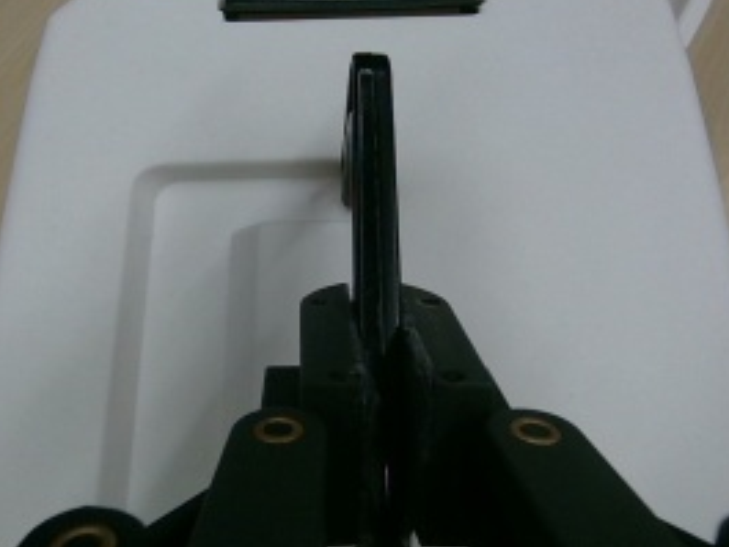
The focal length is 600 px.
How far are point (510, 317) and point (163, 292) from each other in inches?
3.22

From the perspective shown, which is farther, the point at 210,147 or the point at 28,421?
the point at 210,147

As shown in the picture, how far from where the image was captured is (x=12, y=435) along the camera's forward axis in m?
0.11

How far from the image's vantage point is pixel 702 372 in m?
0.13

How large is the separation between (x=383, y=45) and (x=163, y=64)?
0.201 feet

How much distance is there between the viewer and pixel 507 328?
136 millimetres

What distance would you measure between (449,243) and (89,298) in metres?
0.09

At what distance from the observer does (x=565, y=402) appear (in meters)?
0.13

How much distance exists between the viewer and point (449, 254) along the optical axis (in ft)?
0.48

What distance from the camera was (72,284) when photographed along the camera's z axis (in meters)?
0.13

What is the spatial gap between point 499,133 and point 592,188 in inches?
1.09

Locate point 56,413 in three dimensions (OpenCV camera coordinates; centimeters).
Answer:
(-6.4, 2.9, 11.8)

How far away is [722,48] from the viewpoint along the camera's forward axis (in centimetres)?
38.6

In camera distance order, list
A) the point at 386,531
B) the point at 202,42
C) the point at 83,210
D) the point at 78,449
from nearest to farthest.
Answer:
1. the point at 386,531
2. the point at 78,449
3. the point at 83,210
4. the point at 202,42

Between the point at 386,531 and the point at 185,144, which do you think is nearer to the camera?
the point at 386,531

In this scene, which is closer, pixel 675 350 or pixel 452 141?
pixel 675 350

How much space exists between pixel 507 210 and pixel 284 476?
0.10m

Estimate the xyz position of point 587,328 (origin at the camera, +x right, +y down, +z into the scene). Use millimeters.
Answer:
(49, 12, 135)

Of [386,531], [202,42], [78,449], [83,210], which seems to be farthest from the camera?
[202,42]

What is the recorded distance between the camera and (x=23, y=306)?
12.9 cm

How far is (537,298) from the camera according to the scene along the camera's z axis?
0.456ft

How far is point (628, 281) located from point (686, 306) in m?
0.01

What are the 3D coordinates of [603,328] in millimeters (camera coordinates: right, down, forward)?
(52, 12, 135)
